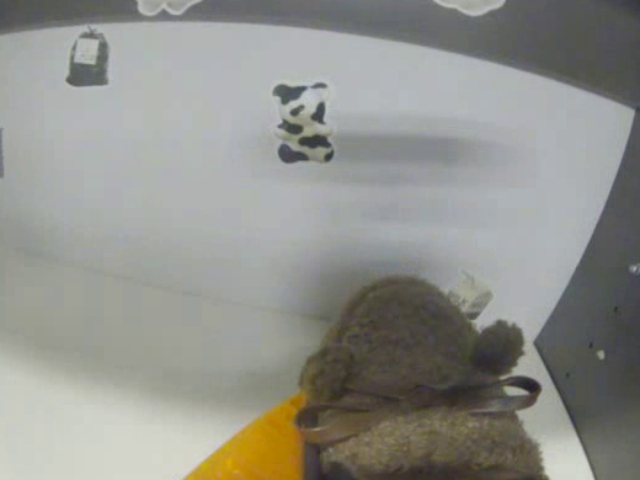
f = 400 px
how far away is the spot at (202, 403) from the camera in this shot
20.1 cm, roughly.
Which is the more faraway one, the spot at (595, 131) or the spot at (25, 224)?
The farther one is the spot at (25, 224).
Tell me the distance between the spot at (358, 222) and the spot at (202, 403).
approx 15.1 cm
What's the length of the vector from the spot at (314, 95) to the spot at (286, 127)?
Somewhere around 2.5 cm.
how far is the spot at (25, 224) from the spot at (517, 206) in real life
Roughly 34.7 cm.
Depth check: is the spot at (358, 222) in front of the spot at (314, 95) from the camera's point of view? Answer yes or no.
No
Tell me how far into the scene the spot at (517, 206) sits, measured from the camera.
Its depth is about 21.7 cm.
Say the depth of the spot at (286, 127).
It's 20.5 cm away.
